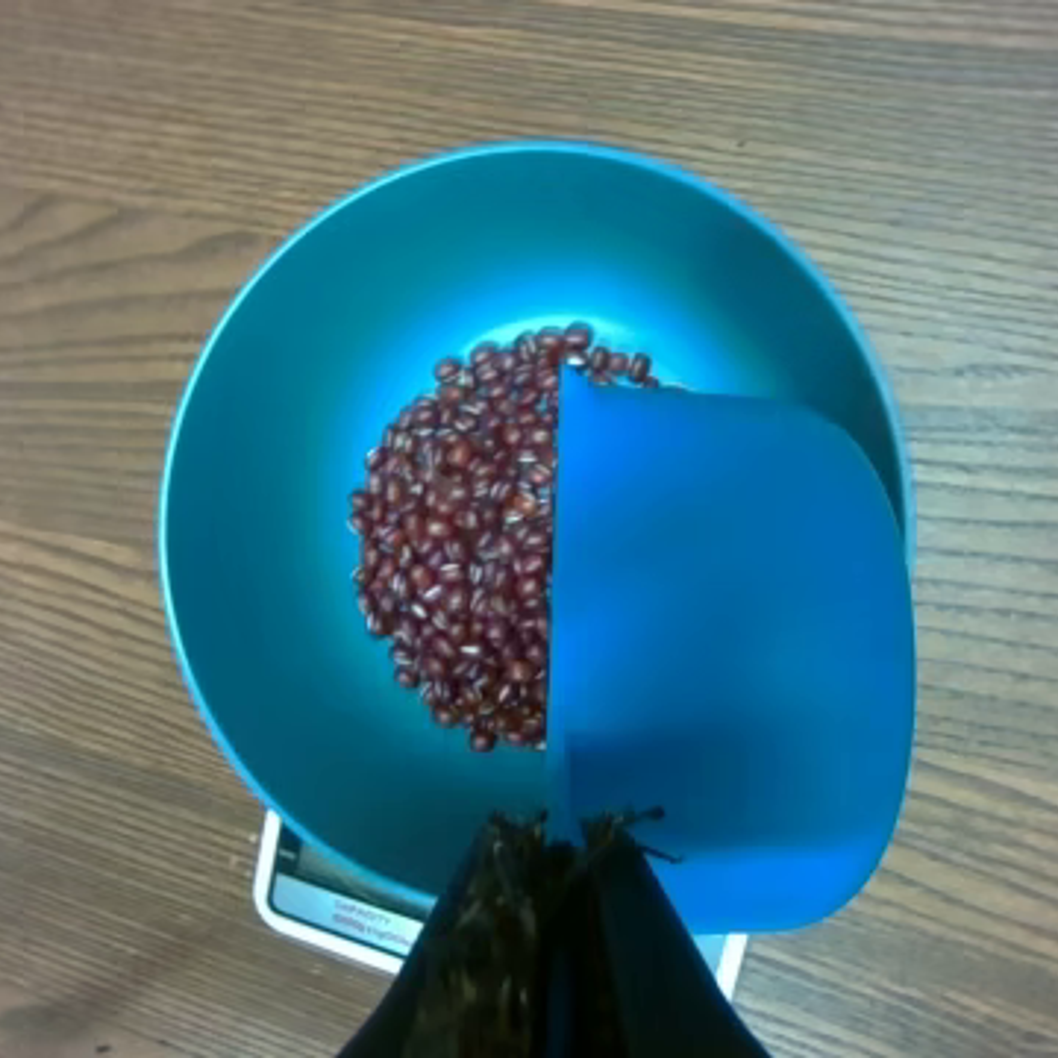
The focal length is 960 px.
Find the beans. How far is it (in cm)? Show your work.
Pixel: (456, 559)
Edge pixels: (423, 694), (534, 334)
Apparent size = sqrt((534 - 423)^2 + (694 - 334)^2) = 377 px
Real size: about 10.4 cm
Distance = focal length * real size / apparent size = 960 * 10.4 / 377 = 26.5 cm
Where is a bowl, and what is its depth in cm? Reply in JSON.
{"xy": [283, 468], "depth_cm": 25.3}
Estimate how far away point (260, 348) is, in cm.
23.1
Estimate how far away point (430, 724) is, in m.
0.261
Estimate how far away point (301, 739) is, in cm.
23.4
